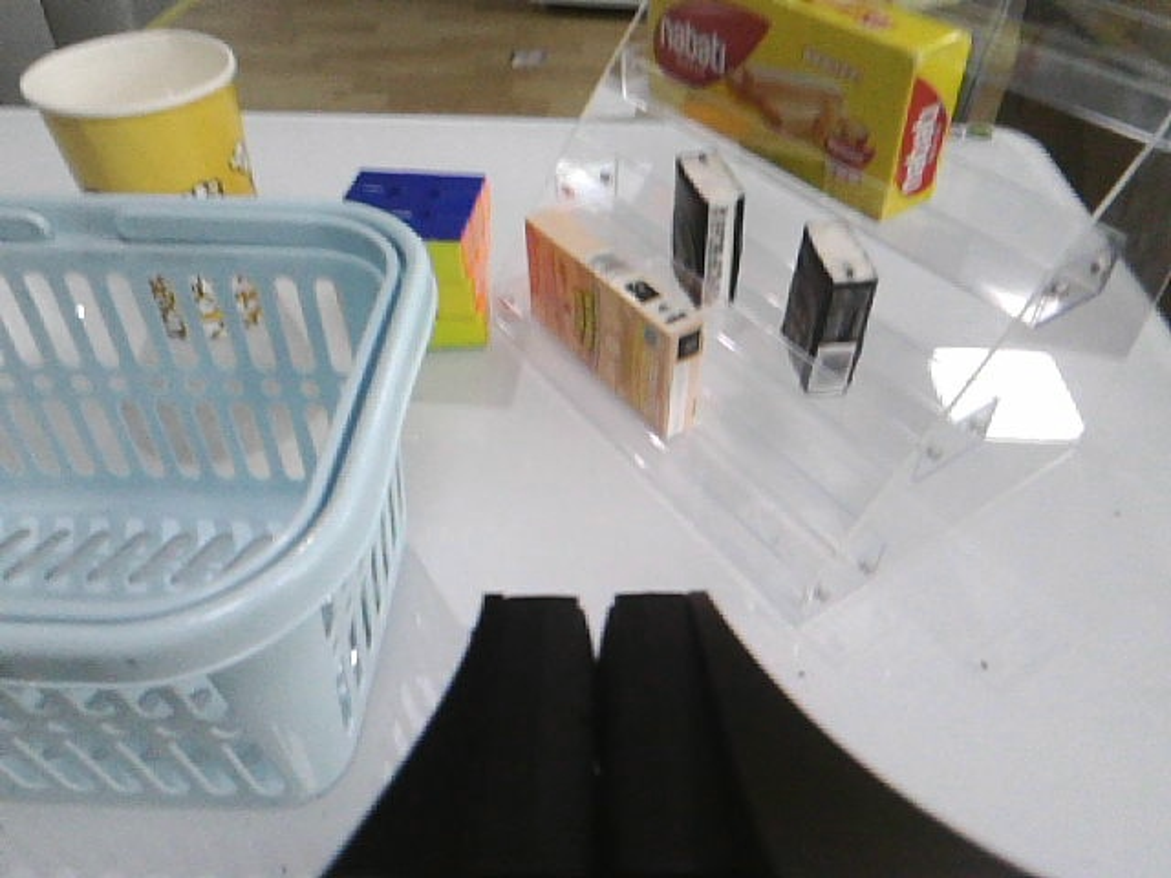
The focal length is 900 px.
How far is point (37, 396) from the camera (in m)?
0.453
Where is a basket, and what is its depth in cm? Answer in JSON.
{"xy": [209, 357], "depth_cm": 43.2}
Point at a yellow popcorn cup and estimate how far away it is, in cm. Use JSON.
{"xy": [139, 108], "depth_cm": 49.3}
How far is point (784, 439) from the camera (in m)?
0.549
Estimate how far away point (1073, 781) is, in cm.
39.6
